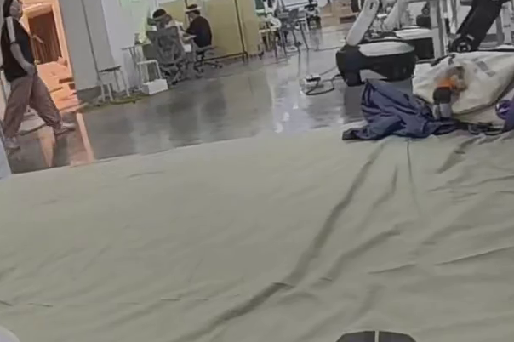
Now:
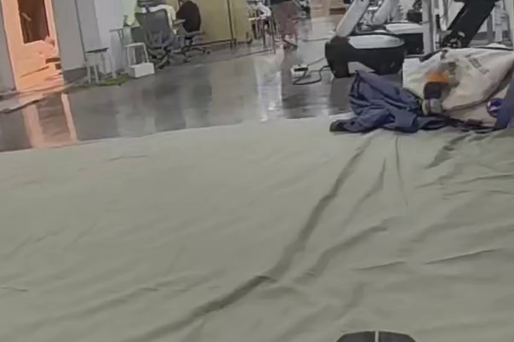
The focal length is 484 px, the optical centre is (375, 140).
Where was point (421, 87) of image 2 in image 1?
[431, 92]
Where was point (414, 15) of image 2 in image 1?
[424, 20]
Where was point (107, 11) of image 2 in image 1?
[118, 30]
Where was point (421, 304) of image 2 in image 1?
[433, 304]
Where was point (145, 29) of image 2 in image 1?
[157, 46]
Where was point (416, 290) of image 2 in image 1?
[428, 291]
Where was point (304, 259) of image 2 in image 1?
[319, 266]
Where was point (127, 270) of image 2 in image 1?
[148, 282]
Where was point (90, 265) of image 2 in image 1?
[112, 279]
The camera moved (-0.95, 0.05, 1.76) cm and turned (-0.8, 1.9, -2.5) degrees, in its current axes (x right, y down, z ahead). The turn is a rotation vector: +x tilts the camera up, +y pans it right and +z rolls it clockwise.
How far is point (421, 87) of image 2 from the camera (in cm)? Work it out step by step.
In image 1: (431, 92)
Lens distortion: small
Without the rotation = (431, 92) rotated by (0.8, -1.9, 2.5) degrees = (417, 87)
Disparity in x = 417 - 421 = -4 px, too small to triangulate
Estimated depth ≈ 113.4 cm
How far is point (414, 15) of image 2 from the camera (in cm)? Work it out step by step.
In image 1: (424, 20)
Lens distortion: small
Without the rotation = (424, 20) rotated by (0.8, -1.9, 2.5) degrees = (413, 15)
Disparity in x = 413 - 414 = -1 px, too small to triangulate
Estimated depth ≈ 526.5 cm
